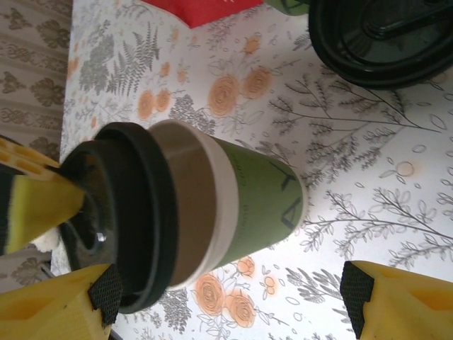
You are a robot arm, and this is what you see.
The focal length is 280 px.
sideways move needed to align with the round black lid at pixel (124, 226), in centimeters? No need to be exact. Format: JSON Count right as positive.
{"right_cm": -4}
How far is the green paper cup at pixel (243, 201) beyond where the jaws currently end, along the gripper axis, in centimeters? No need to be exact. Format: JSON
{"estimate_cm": 4}
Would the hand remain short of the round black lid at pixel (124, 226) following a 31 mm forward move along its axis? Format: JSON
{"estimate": false}
